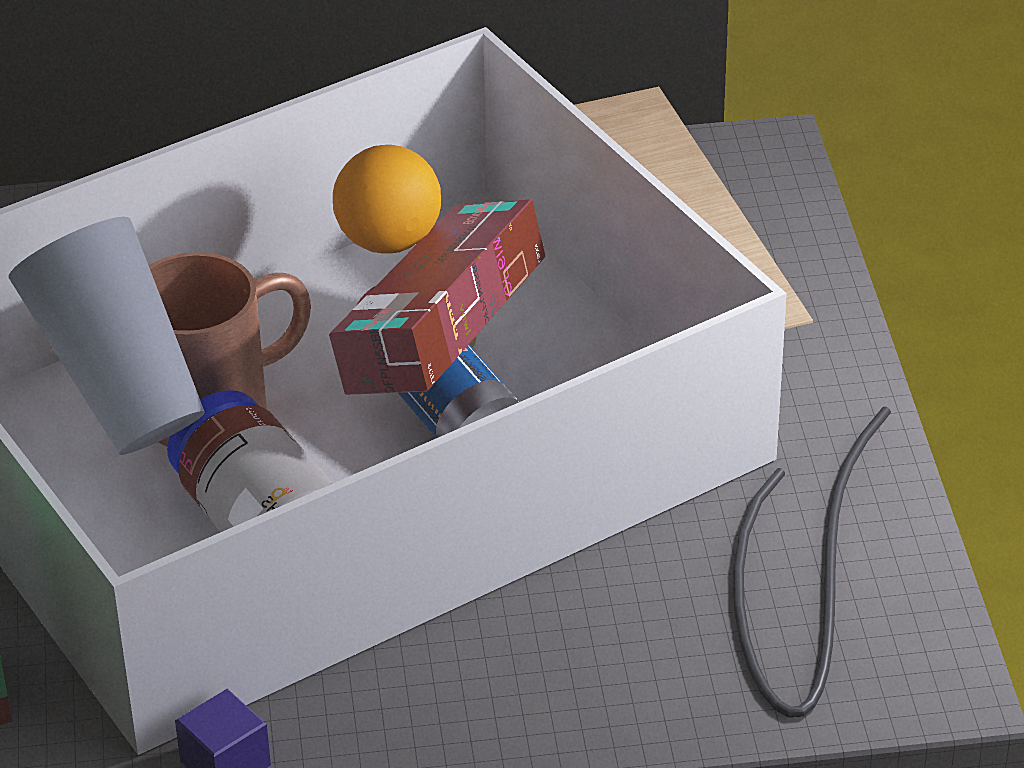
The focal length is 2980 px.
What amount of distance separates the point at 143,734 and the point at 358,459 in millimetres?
236

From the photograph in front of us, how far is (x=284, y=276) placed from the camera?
1673 millimetres

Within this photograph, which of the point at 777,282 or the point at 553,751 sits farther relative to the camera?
the point at 777,282

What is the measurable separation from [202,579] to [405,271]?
251 mm

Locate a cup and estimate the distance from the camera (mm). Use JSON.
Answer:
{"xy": [111, 332], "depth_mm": 1564}

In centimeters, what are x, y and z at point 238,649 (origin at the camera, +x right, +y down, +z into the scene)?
(-13.8, 13.4, 150.5)

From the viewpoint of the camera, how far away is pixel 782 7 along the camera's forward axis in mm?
3602

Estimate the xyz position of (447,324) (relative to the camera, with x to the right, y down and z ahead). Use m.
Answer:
(-0.034, -0.032, 1.590)

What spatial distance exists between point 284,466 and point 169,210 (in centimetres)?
21.7

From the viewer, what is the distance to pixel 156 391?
1.566m

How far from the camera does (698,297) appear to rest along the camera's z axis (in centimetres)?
166.5

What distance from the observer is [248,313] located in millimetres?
1633

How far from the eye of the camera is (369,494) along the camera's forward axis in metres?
1.494

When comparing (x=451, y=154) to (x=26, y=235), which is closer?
(x=26, y=235)

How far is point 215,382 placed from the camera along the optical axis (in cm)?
164.2

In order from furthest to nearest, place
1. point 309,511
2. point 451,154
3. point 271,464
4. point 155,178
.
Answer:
1. point 451,154
2. point 155,178
3. point 271,464
4. point 309,511

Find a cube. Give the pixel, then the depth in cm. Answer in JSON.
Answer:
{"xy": [222, 735], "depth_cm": 147.6}

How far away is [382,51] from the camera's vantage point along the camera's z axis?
224.0cm

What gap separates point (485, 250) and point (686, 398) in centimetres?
14.2
